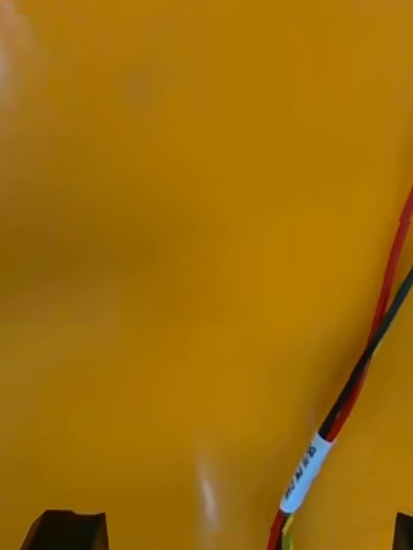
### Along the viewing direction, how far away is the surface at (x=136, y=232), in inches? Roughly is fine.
5 in or so.

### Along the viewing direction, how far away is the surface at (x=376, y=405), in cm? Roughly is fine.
The camera is 15 cm from the surface at (x=376, y=405).

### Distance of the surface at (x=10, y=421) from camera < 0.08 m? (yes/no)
no

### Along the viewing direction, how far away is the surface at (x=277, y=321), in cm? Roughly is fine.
14 cm.

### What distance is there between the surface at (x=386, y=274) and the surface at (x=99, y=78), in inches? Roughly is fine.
Close to 3 in.

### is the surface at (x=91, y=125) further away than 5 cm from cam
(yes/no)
yes

